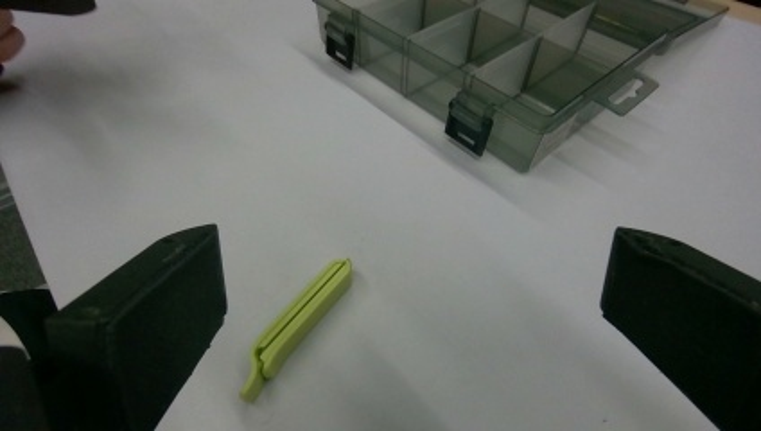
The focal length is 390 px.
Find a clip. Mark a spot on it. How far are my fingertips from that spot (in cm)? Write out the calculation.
Where the fingertips would meet: at (410, 237), depth ~ 11.2 cm
Clip: at (297, 327), depth ~ 15.3 cm
Forward = object depth - fingertip depth = 15.3 - 11.2 = 4.1 cm
Right of the fingertips ~ -4.1 cm
Down from the fingertips ~ 3.8 cm
Distance = sqrt(forward**2 + right**2 + down**2) = sqrt(4.1**2 + (-4.1)**2 + 3.8**2) = 6.9 cm
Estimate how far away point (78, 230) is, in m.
0.196
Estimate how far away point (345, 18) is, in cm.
25.6
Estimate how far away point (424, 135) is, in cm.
23.8
